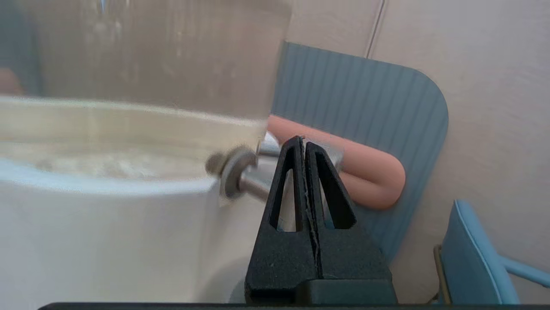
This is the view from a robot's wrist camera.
Query: Guess how far pixel (446,251) is from the lens. I need it in cm. Leave out the unit.
Result: 81.9
Query: What depth does the camera see the tap located at (233,174) at, in cm? Leave out the unit.
Result: 18.2
Query: So how far away from us is pixel (60,222) in this picture, in cm? Leave out the unit.
Result: 14.6
Query: Guess how far pixel (304,26) is from the lens. I need it in cm. Leave out the unit.
Result: 114.2
Query: From the camera's viewpoint, is pixel (490,222) closer in than pixel (165,266)?
Result: No.
Query: Range to pixel (416,233), in cm? Leave out the unit.
Result: 107.9
Query: So how far away from us is pixel (496,122) in this picture, in cm? Leave out the unit.
Result: 89.2
